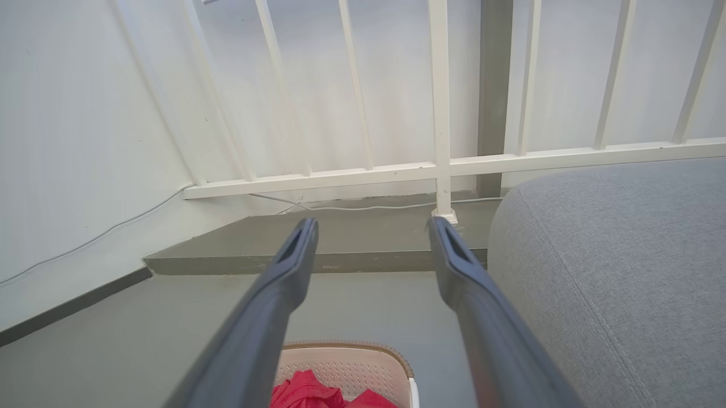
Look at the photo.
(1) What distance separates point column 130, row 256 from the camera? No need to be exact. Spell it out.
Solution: ninety centimetres
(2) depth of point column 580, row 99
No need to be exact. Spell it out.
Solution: eighty-three centimetres
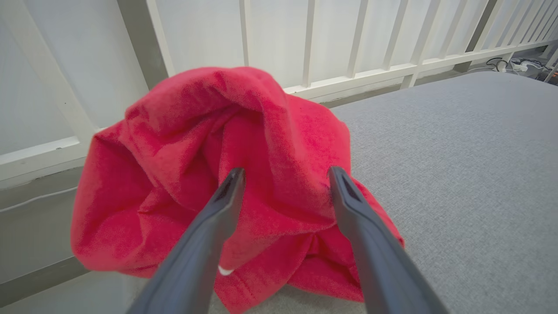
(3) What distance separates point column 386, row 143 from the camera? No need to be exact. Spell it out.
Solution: twenty-five centimetres
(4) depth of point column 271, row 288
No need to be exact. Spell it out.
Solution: thirteen centimetres
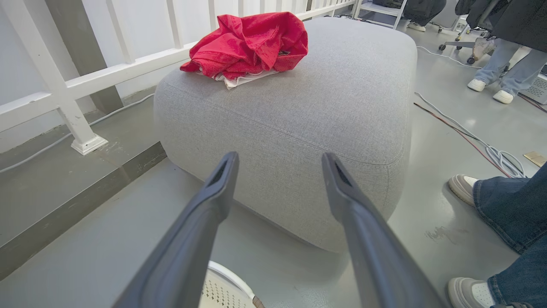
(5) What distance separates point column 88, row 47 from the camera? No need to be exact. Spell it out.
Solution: sixty-five centimetres
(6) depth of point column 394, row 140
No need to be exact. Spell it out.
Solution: thirty-four centimetres
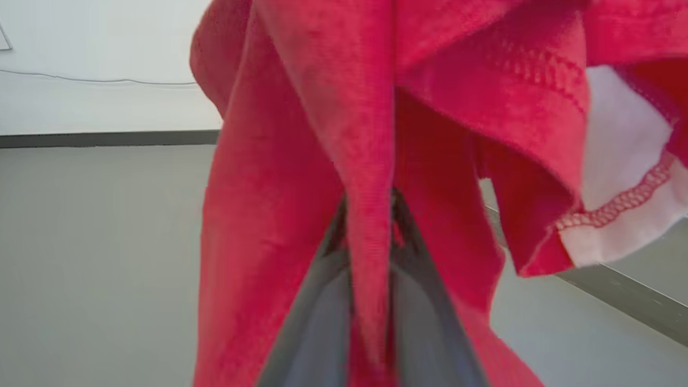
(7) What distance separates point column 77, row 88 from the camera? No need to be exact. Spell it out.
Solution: ninety-nine centimetres
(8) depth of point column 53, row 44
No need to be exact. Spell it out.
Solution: ninety-one centimetres
